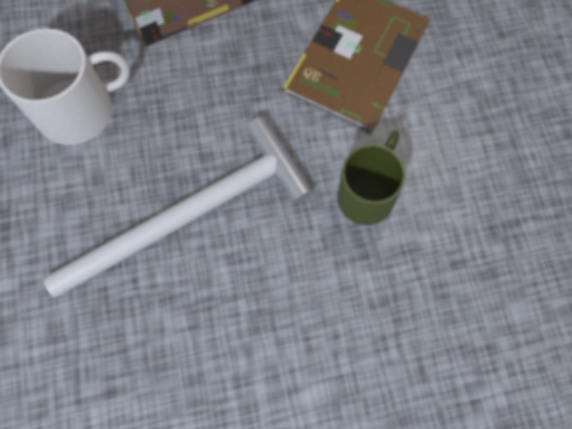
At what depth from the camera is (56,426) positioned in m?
0.688

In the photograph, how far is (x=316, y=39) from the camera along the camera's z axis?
80.7 cm

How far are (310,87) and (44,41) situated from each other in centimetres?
30.5

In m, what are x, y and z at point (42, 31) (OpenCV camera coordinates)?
(-0.261, -0.197, 0.701)

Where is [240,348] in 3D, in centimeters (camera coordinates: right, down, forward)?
(-4.8, 14.2, 70.7)

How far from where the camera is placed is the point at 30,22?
2.723ft

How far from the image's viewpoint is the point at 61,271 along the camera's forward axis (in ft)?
2.330

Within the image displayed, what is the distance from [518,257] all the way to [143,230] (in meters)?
0.425

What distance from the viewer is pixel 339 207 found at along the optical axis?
749 mm

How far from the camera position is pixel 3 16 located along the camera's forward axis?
2.733 ft

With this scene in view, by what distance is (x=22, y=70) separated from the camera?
28.95 inches

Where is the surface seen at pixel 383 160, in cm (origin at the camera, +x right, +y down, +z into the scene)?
(11.0, -6.0, 71.6)

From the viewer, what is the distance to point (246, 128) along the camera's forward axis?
2.513ft

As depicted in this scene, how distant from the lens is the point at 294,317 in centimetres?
71.5
